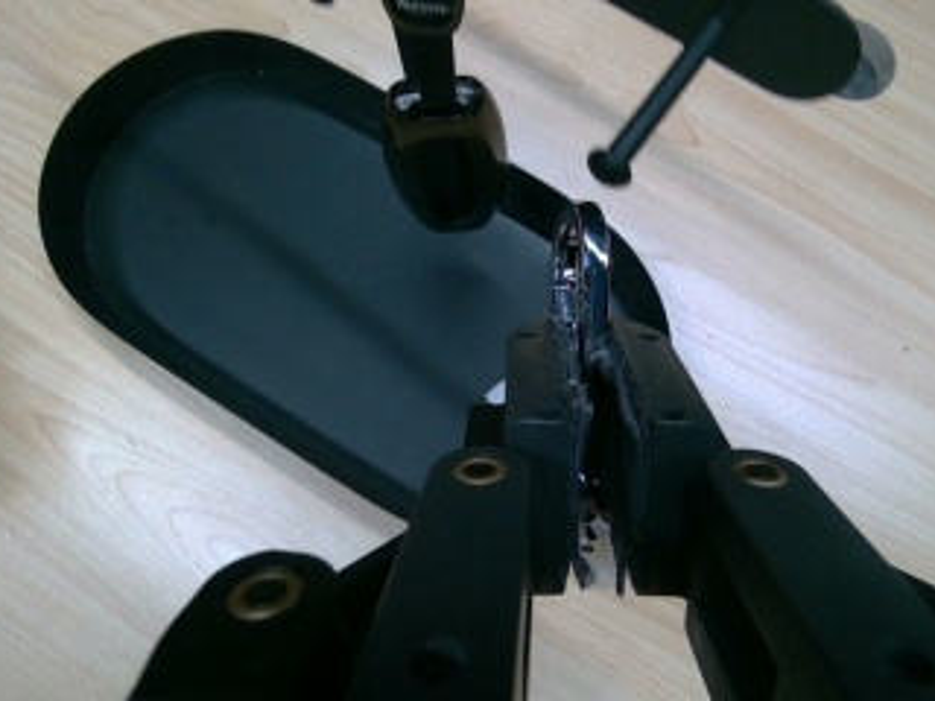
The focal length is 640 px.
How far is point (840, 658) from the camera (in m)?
0.05
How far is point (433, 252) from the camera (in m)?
0.30
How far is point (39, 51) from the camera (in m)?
0.32
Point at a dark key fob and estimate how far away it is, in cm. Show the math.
Location: (445, 144)
Edge pixels: (384, 116), (501, 116)
Apparent size = 501 − 384 = 117 px
Actual size ≈ 3.8 cm
Depth = focal length × actual size ÷ apparent size = 640 × 3.8 ÷ 117 = 20.8 cm
